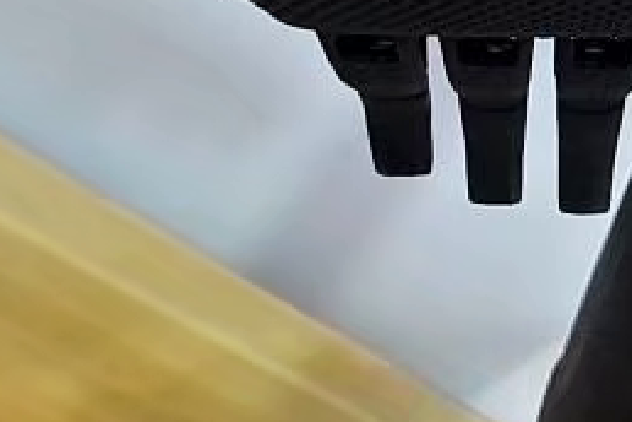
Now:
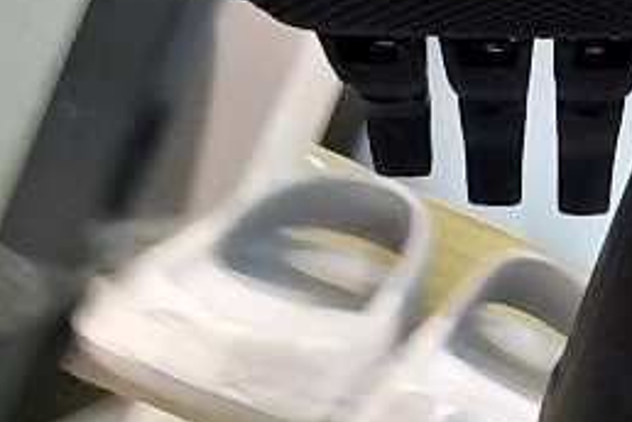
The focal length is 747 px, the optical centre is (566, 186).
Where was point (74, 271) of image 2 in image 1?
out of view
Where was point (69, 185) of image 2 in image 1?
out of view
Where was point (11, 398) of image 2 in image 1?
out of view
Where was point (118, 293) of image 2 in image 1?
out of view
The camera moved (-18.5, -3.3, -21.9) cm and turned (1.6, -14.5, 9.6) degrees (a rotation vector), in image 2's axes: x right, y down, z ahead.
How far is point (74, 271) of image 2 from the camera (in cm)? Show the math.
In image 1: out of view, so can't triangulate
Depth ≈ 21.6 cm
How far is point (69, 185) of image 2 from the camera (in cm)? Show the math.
In image 1: out of view, so can't triangulate
Depth ≈ 21.0 cm
